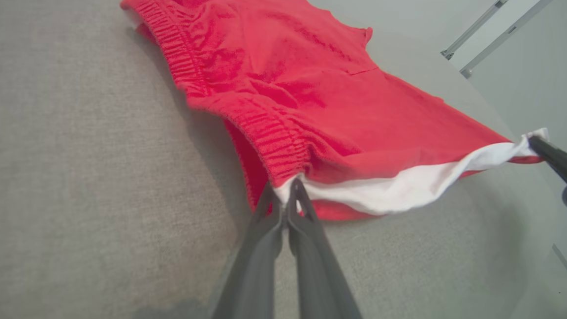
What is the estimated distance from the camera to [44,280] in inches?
3.70

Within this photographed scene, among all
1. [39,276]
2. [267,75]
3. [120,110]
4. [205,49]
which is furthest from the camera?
[267,75]

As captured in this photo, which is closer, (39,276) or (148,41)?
(39,276)

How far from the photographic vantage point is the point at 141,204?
0.12 meters

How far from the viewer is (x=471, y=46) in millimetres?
1009

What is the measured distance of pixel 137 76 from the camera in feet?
0.53

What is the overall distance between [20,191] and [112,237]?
0.145ft

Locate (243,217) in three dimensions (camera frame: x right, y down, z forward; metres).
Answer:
(-0.024, 0.035, 0.146)

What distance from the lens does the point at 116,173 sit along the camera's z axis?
0.413 feet

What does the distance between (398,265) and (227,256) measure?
139 millimetres

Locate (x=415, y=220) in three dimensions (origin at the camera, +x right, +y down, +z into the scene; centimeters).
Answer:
(12.4, 5.8, 22.1)

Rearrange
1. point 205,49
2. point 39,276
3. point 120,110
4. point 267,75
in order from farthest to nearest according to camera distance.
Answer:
point 267,75, point 205,49, point 120,110, point 39,276

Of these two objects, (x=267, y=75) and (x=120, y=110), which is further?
(x=267, y=75)

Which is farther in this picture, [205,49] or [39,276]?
[205,49]

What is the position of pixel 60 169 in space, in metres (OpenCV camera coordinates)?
(-0.108, 0.005, 0.115)

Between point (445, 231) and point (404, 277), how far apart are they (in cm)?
8.4

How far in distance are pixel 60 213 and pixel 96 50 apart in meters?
0.11

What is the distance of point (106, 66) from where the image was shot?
0.16m

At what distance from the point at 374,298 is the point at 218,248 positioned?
0.12m

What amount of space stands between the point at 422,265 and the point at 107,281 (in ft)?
0.73

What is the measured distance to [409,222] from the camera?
216 mm

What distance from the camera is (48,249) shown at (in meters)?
0.10

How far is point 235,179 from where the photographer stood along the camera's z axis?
155 mm
